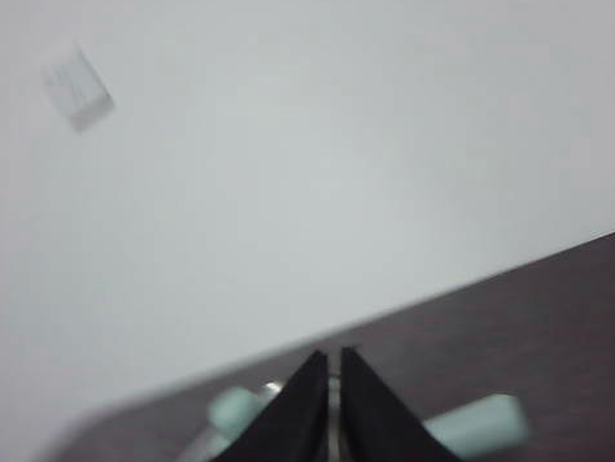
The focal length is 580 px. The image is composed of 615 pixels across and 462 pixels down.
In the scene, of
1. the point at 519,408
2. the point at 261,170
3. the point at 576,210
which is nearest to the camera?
the point at 519,408

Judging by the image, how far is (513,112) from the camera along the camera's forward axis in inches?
28.27

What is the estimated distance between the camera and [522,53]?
27.18 inches

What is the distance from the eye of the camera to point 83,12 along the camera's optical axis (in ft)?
2.77

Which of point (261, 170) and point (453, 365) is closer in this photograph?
point (453, 365)

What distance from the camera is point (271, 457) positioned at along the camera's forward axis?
0.08 metres

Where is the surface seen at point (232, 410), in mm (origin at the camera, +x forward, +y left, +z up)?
(379, 48, -116)

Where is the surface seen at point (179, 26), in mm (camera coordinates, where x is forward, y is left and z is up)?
(810, 174, 280)

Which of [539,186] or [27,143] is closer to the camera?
[539,186]

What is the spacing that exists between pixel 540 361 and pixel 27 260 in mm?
844

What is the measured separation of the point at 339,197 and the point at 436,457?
2.486ft

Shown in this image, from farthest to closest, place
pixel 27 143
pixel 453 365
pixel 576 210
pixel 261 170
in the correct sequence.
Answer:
pixel 27 143
pixel 261 170
pixel 576 210
pixel 453 365

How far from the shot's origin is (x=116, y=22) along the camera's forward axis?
837mm

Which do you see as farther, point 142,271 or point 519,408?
point 142,271

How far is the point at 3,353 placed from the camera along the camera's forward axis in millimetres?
1118

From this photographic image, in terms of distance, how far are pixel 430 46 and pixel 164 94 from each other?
0.38m

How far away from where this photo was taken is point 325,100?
784 mm

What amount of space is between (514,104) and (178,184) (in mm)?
495

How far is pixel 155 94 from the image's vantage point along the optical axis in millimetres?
856

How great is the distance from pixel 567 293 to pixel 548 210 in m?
0.13

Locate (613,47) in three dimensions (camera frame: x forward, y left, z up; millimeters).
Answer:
(658, -349, 210)

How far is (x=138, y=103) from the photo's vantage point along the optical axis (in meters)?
0.87

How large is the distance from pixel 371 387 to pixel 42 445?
4.059 feet
